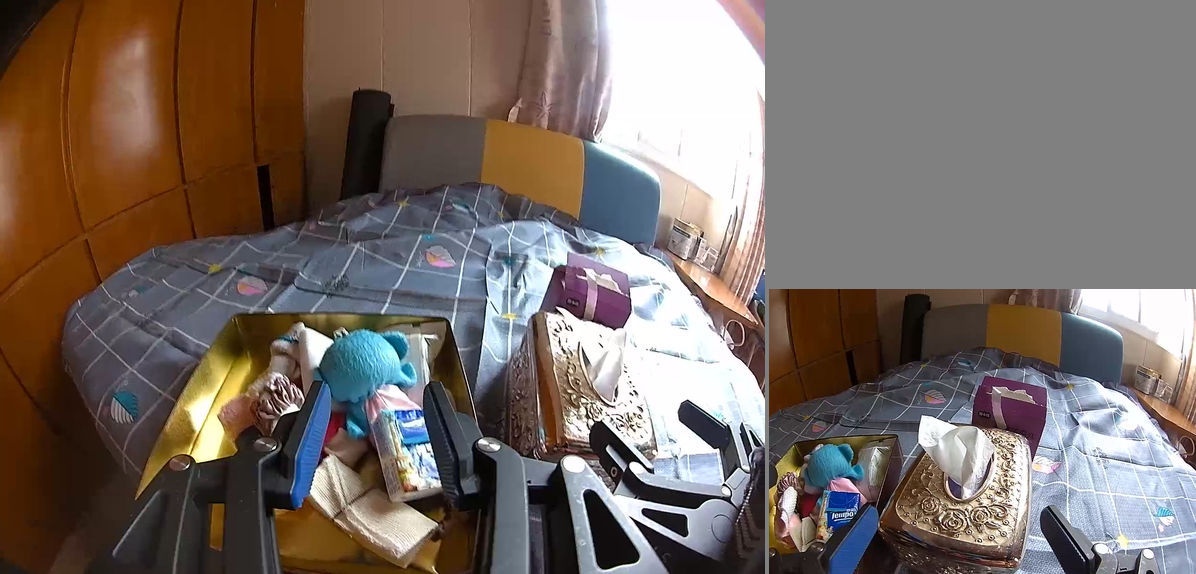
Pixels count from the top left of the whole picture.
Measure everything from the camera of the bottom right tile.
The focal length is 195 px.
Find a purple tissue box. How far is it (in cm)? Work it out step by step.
Location: (1017, 410)
Opposite edges: (972, 406), (1044, 425)
Size in pixels = √((1044 - 972)² + (425 - 406)²) = 74 px
Physical size ≈ 10.2 cm
Depth = focal length · physical size / size in pixels = 195 · 10.2 / 74 = 26.9 cm
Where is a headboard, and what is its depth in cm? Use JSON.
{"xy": [1024, 331], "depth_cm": 80.2}
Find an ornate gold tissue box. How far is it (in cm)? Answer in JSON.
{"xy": [970, 512], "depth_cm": 14.2}
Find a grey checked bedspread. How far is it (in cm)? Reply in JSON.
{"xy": [1118, 468], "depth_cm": 32.2}
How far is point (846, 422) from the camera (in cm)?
48.3
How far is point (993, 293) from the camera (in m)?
0.909
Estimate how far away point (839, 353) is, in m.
0.954
